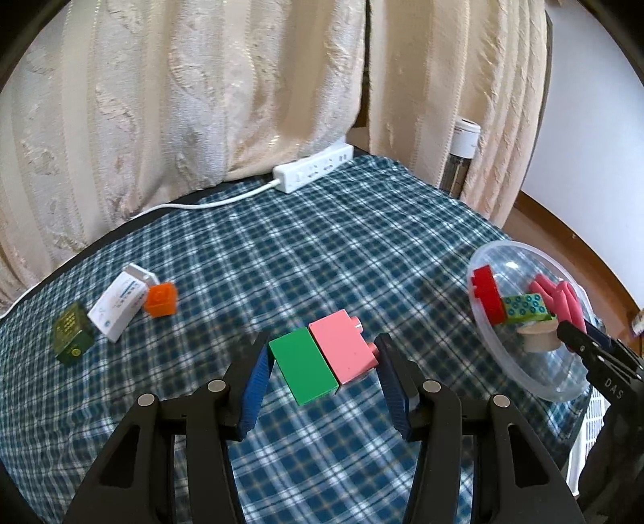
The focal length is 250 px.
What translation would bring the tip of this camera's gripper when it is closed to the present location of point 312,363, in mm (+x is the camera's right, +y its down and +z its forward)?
(-4, 3, -32)

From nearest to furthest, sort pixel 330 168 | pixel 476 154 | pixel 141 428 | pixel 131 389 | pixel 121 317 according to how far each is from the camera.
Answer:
pixel 141 428 → pixel 131 389 → pixel 121 317 → pixel 330 168 → pixel 476 154

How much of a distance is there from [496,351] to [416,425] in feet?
0.550

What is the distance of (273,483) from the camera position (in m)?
0.134

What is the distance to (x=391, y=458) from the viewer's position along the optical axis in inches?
5.80

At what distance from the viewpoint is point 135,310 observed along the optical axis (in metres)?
0.232

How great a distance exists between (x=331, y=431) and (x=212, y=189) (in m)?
0.425

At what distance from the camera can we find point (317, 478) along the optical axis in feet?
0.454

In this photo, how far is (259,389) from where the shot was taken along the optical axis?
0.289 feet

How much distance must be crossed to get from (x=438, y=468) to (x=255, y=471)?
0.165 metres

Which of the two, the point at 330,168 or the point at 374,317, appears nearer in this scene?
the point at 374,317

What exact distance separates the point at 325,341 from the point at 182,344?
186 millimetres

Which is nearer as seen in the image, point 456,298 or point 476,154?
point 456,298

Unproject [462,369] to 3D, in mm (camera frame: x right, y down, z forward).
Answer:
(132, 90, 195)

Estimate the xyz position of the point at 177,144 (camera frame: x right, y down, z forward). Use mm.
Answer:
(-220, -195, 292)

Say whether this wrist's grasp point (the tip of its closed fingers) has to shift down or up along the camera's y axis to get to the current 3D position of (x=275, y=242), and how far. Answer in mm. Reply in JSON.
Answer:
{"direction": "up", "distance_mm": 75}

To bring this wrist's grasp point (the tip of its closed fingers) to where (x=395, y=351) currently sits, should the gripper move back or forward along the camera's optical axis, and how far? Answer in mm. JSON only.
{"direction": "back", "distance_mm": 35}

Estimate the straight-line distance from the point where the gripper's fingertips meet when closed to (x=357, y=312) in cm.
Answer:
11.7

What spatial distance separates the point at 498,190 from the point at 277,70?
118.4 centimetres

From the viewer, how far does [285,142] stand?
39.0 centimetres

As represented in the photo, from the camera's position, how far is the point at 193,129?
11.01 inches

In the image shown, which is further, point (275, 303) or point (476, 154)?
point (476, 154)

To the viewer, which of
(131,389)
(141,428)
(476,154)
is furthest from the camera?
(476,154)

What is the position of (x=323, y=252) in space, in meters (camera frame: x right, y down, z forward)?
(0.000, -0.026, 0.303)

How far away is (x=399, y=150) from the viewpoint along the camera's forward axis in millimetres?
554

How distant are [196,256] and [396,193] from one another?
0.334 meters

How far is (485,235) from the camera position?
1.075 feet
